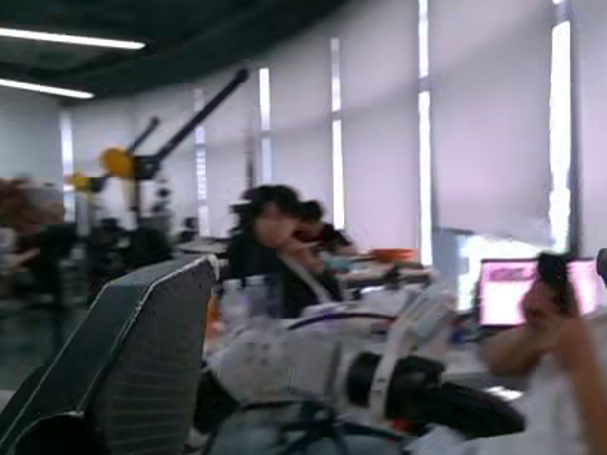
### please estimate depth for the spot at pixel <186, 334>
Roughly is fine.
0.09 meters

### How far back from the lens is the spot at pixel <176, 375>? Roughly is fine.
0.09 meters

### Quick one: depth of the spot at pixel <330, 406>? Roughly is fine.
0.45 meters

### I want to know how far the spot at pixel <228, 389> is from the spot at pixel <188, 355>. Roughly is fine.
0.35 meters

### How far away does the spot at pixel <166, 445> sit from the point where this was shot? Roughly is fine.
0.08 meters

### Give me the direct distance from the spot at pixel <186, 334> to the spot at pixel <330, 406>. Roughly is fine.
0.38 meters

